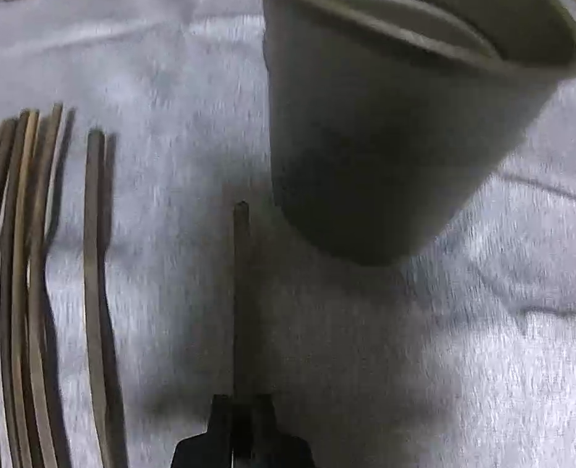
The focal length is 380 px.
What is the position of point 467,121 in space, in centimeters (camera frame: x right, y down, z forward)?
(3.5, -2.3, 6.5)

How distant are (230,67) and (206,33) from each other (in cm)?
3.8

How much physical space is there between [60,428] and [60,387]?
1.6 cm

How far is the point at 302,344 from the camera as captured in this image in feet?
0.42

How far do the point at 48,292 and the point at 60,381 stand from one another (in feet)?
0.12

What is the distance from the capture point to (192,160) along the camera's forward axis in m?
0.16

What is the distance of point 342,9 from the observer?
54 mm

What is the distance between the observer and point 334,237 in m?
0.13

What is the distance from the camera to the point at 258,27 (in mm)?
199

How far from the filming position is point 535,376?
123 millimetres

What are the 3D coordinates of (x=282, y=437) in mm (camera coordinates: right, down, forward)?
(0, 53, 90)

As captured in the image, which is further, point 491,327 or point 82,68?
point 82,68

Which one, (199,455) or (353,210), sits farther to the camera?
(353,210)

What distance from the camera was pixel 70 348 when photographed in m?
0.12

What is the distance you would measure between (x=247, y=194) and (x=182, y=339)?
62 mm

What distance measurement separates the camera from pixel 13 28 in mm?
222

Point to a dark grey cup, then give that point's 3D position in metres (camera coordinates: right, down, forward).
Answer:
[392, 117], at (0.021, -0.023, 0.070)

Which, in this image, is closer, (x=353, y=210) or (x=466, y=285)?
(x=353, y=210)
